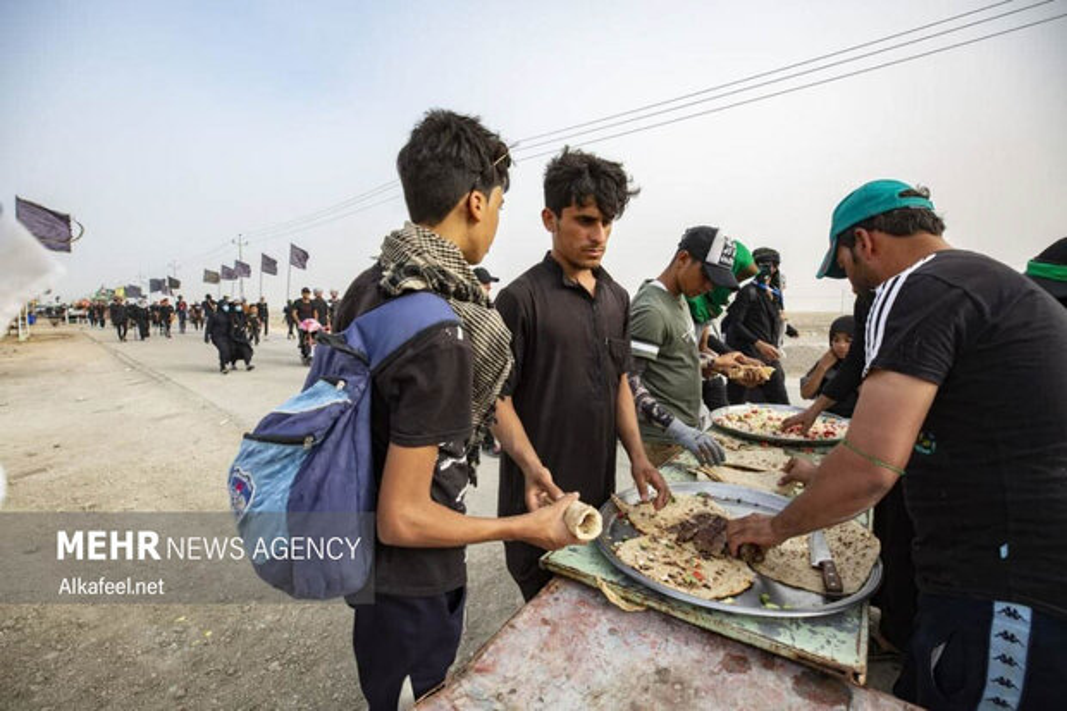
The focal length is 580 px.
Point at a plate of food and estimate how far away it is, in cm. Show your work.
Location: (721, 575)
Opposite edges: (604, 527), (876, 582)
Apparent size = √((876 − 604)² + (582 − 527)²) = 278 px
Physical size ≈ 53.1 cm
Depth = focal length × physical size ÷ apparent size = 580 × 53.1 ÷ 278 = 110.8 cm
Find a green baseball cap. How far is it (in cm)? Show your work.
Location: (864, 210)
Opposite edges: (816, 272), (906, 183)
Apparent size = √((906 − 816)² + (272 − 183)²) = 127 px
Physical size ≈ 25.8 cm
Depth = focal length × physical size ÷ apparent size = 580 × 25.8 ÷ 127 = 117.8 cm
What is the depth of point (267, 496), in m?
0.85
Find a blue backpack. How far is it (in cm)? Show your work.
Location: (324, 460)
Opposite edges: (276, 584), (386, 302)
Apparent size = √((386 − 276)² + (584 − 302)²) = 303 px
Physical size ≈ 44.9 cm
Depth = focal length × physical size ÷ apparent size = 580 × 44.9 ÷ 303 = 85.9 cm
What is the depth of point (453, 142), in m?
1.05
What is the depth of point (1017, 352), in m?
0.96
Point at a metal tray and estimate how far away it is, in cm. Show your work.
Location: (759, 586)
Opposite edges: (601, 510), (863, 599)
Apparent size = √((863 − 601)² + (599 − 510)²) = 277 px
Physical size ≈ 53.5 cm
Depth = focal length × physical size ÷ apparent size = 580 × 53.5 ÷ 277 = 112.0 cm
